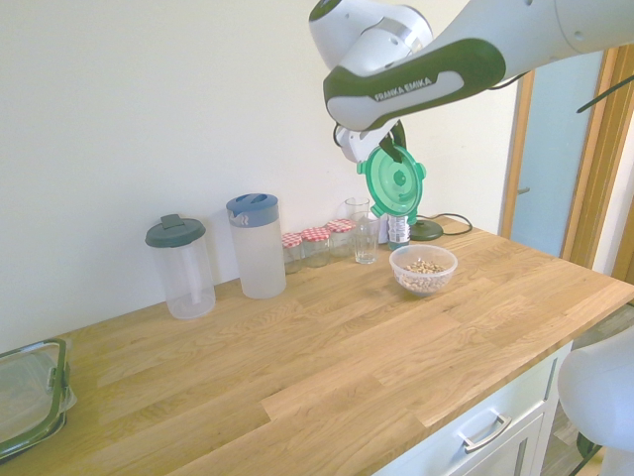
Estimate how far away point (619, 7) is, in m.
0.32
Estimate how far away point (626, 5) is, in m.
0.32
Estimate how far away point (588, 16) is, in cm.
34.2
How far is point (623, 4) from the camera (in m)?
0.32
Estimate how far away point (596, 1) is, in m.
0.33
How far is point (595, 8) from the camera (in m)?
0.34
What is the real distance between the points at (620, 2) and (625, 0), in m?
0.003
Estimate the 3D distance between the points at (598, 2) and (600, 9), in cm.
0.6
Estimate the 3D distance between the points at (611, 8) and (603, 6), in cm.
0.6
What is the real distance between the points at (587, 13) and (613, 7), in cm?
1.8
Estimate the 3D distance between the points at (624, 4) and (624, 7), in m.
0.002
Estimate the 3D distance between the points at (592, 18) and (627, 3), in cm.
2.5
